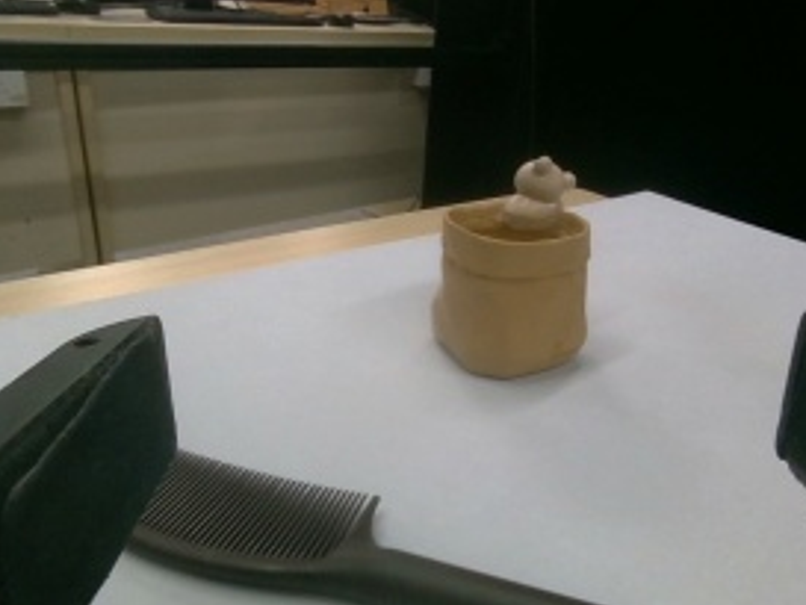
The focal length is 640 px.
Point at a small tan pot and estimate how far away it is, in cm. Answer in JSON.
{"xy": [509, 305], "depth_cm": 31.6}
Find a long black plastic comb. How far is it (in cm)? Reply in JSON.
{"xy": [255, 526], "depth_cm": 22.7}
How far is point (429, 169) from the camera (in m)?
1.594
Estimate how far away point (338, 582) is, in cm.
20.5
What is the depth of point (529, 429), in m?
0.302
